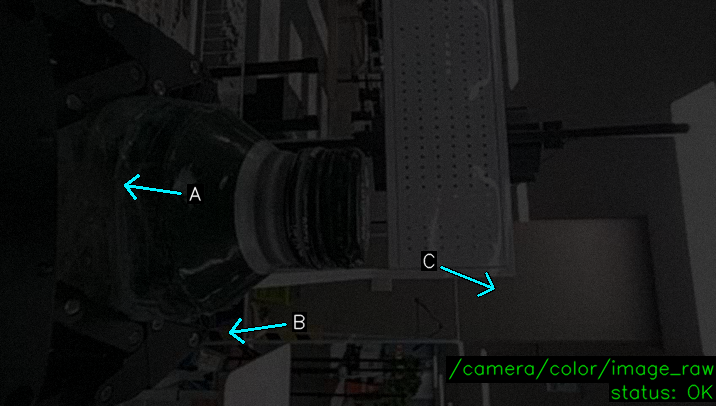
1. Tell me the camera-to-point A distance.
100 millimeters
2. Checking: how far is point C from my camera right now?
2179 millimeters
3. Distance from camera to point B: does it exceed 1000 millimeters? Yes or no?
Yes
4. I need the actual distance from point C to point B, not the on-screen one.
1539 millimeters
